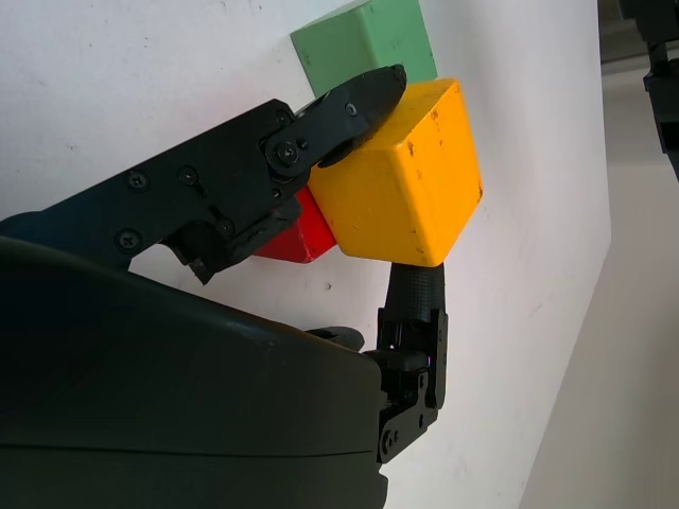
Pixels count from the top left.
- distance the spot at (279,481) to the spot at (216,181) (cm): 5.5
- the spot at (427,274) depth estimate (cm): 13.8
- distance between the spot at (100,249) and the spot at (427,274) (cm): 9.8
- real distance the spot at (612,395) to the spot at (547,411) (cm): 11.8
